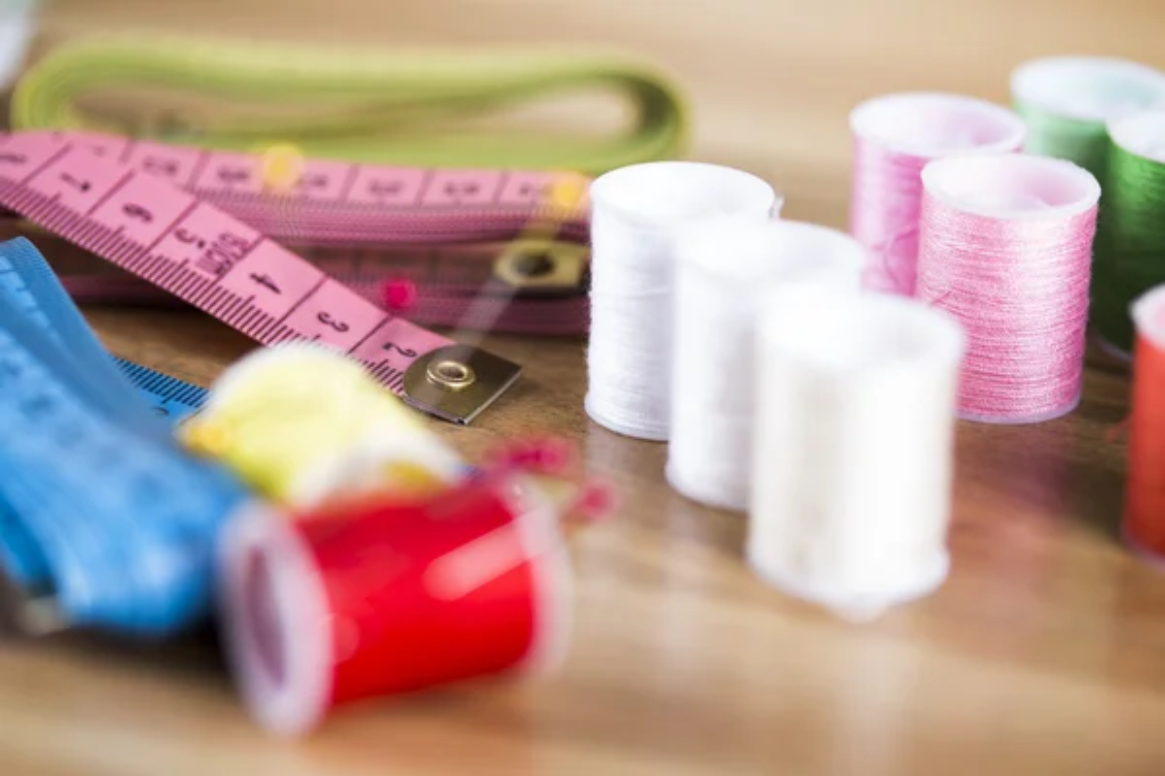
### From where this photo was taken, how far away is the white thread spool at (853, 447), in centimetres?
31.9 cm.

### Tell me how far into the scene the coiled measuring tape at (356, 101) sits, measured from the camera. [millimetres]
475 mm.

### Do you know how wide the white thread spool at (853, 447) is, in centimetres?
2.2 cm.

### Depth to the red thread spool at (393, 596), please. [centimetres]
30.3 cm.

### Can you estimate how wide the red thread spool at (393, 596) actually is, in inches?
0.8 in.

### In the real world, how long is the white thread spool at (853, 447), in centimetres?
3.7 cm.

